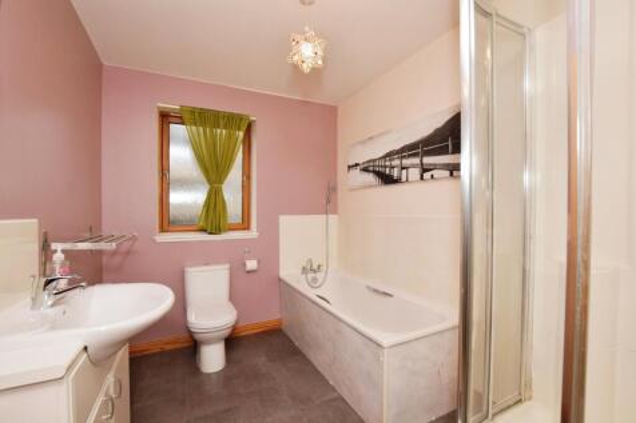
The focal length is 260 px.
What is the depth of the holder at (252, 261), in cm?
266.2
